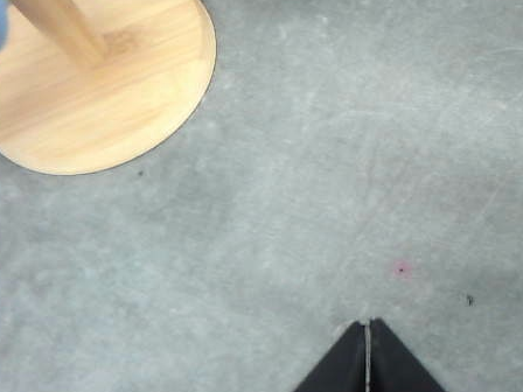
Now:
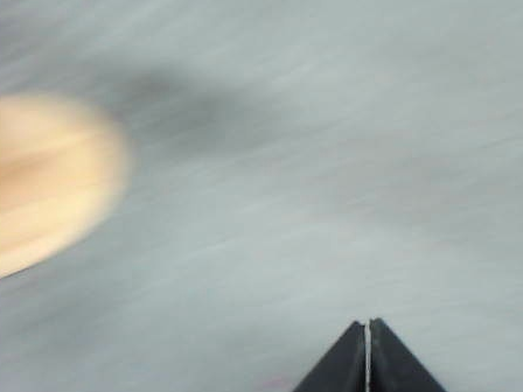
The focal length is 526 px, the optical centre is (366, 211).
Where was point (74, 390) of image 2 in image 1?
[197, 275]
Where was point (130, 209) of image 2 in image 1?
[227, 85]
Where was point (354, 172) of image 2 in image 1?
[469, 22]
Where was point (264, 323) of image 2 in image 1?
[371, 210]
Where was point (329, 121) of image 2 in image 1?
out of view
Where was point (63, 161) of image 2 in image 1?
[155, 35]
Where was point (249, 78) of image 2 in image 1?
out of view
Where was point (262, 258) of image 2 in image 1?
[365, 137]
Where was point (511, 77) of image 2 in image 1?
out of view
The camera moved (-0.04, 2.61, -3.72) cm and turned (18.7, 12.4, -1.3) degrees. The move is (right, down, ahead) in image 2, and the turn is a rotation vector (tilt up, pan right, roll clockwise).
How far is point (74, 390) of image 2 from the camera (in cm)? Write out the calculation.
Match in image 1: (197, 275)
Lens distortion: small
Corrected for the turn = (197, 275) rotated by (-18.7, -12.4, 1.3) degrees = (28, 476)
Shift in y = 476 - 390 = 86 px
Pixels from centre = 476 - 211 = 265 px
Depth = (focal length · move down - pixels from centre · move ahead) / shift = (526 · 2.61 - 265 · (-3.72)) / 86 = (1372.86 - (-985.8)) / 86 = 2358.66 / 86 = 27.4 cm
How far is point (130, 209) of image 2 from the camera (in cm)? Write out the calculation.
Match in image 1: (227, 85)
Lens distortion: small
Corrected for the turn = (227, 85) rotated by (-18.7, -12.4, 1.3) degrees = (102, 252)
Shift in y = 252 - 209 = 43 px
Pixels from centre = 252 - 211 = 41 px
Depth = (focal length · move down - pixels from centre · move ahead) / shift = (526 · 2.61 - 41 · (-3.72)) / 43 = (1372.86 - (-152.52)) / 43 = 1525.38 / 43 = 35.5 cm
